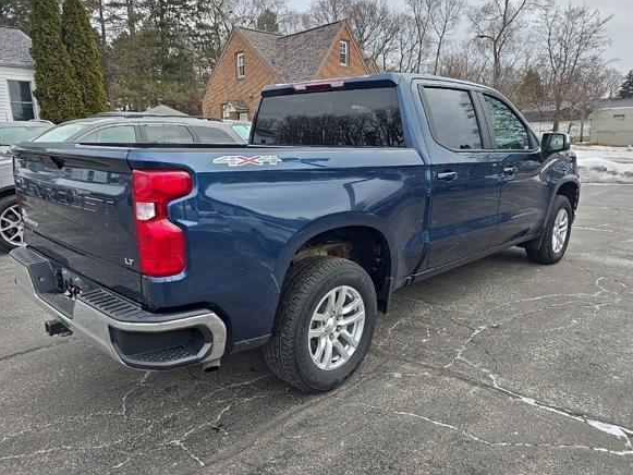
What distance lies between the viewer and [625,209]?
9.82 metres

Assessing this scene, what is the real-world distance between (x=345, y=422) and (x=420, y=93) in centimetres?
236

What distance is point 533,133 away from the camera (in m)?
4.87

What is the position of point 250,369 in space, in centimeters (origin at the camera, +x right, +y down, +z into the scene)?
(-45, 91, 324)

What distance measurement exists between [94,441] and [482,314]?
3134 millimetres

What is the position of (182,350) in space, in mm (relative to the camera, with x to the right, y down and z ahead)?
(-640, 538, 2260)

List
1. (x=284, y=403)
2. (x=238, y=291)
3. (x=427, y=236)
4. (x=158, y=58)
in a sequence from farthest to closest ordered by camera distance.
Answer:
(x=158, y=58), (x=427, y=236), (x=284, y=403), (x=238, y=291)

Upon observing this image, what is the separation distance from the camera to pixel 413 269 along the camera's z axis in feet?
11.6

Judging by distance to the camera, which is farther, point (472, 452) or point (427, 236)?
point (427, 236)

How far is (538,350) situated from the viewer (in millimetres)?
3478

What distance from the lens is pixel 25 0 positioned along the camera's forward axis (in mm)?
34292

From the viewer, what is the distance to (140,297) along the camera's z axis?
7.26 ft

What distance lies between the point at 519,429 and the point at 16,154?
134 inches

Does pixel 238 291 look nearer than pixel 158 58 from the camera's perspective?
Yes

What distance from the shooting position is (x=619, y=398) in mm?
2868

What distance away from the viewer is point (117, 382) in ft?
10.1

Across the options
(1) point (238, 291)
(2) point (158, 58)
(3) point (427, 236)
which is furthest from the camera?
(2) point (158, 58)

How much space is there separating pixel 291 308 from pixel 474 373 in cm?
140

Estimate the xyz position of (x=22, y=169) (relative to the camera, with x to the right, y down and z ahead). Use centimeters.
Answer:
(-187, -43, 300)

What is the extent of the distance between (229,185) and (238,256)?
0.34 m

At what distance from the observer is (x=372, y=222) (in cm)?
297

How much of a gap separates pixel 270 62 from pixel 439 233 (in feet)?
87.6
